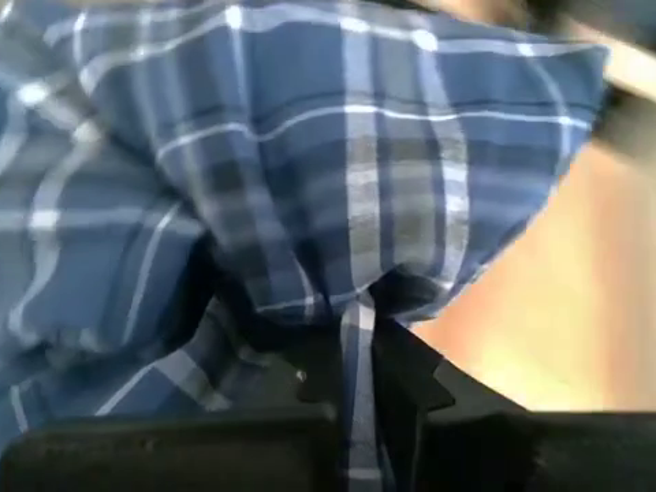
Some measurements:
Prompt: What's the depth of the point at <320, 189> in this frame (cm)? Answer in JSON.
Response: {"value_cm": 9}

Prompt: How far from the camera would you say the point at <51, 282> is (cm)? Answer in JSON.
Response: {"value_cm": 10}

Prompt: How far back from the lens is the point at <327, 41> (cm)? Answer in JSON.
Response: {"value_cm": 9}

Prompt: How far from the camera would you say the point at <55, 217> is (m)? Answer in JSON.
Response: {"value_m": 0.10}

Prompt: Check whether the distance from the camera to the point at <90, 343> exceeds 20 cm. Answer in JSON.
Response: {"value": false}

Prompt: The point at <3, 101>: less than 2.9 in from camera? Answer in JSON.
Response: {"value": false}

